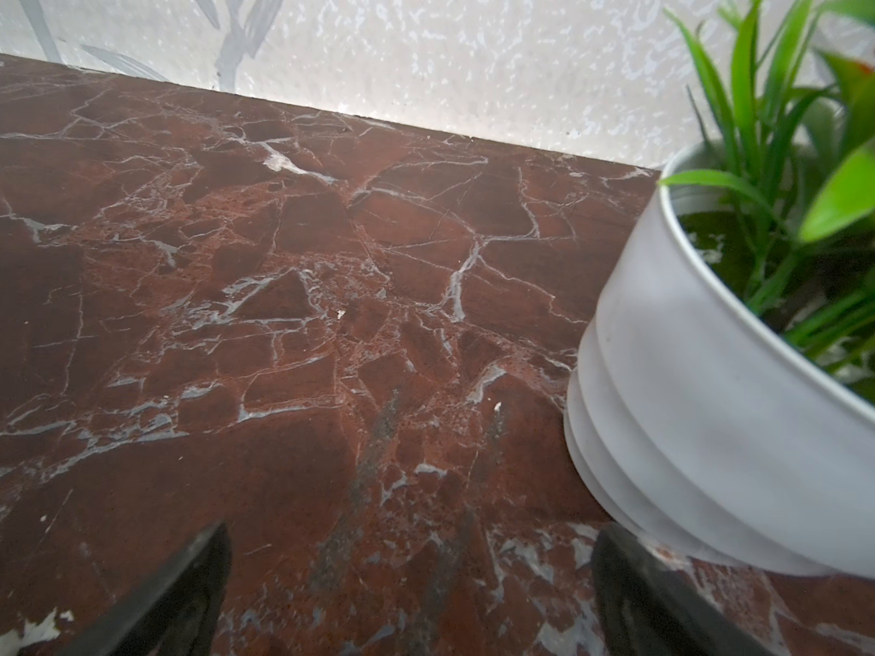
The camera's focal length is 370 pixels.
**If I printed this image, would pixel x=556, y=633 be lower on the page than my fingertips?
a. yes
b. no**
a. yes

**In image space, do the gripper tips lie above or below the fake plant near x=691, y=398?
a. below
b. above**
a. below

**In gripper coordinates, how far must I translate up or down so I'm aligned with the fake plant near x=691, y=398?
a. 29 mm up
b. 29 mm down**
a. 29 mm up

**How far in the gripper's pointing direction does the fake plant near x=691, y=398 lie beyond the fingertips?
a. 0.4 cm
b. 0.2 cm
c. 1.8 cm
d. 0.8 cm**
c. 1.8 cm

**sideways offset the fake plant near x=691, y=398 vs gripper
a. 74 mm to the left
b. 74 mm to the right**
b. 74 mm to the right

